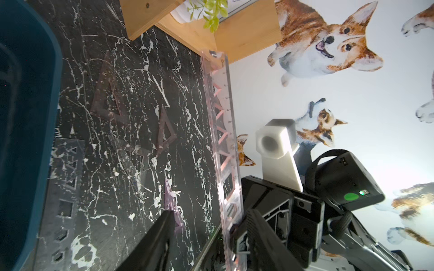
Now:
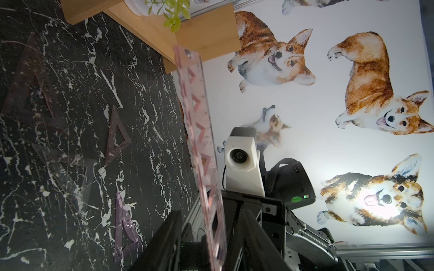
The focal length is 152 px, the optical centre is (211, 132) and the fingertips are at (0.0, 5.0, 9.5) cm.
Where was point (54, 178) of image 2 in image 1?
[121, 163]
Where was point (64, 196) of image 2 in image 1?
[128, 177]
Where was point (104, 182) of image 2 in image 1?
[156, 170]
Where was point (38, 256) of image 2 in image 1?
[113, 221]
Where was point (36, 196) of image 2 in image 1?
[110, 175]
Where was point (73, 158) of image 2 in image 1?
[134, 148]
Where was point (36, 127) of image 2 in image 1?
[110, 122]
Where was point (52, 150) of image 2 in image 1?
[120, 140]
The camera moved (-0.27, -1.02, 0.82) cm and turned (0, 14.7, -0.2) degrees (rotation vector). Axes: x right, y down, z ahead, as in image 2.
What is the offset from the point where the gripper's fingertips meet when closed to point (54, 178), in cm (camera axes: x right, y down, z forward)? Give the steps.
Match in image 1: (121, 163)
Lens distortion: small
Corrected for the turn = (121, 163) rotated by (0, -14.7, 0.2) degrees = (57, 169)
Parallax in y = 169 - 178 = -9 px, too small to triangulate
Estimated depth ≈ 20.4 cm
Right of the camera ≈ -21.2 cm
Down from the camera ≈ 5.9 cm
Offset = (right, down, depth) - fingertips = (-21.2, 5.9, 20.4) - (0.0, 5.0, 9.5) = (-21.2, 0.9, 10.9) cm
Between the fingers? no
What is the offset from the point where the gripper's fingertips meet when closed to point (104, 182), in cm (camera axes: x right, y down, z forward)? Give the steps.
Match in image 1: (156, 170)
Lens distortion: small
Corrected for the turn = (156, 170) rotated by (0, -14.7, 0.2) degrees = (106, 175)
Parallax in y = 175 - 182 = -7 px, too small to triangulate
Estimated depth ≈ 27.3 cm
Right of the camera ≈ -19.3 cm
Down from the camera ≈ 8.5 cm
Offset = (right, down, depth) - fingertips = (-19.3, 8.5, 27.3) - (0.0, 5.0, 9.5) = (-19.3, 3.5, 17.8) cm
Between the fingers? no
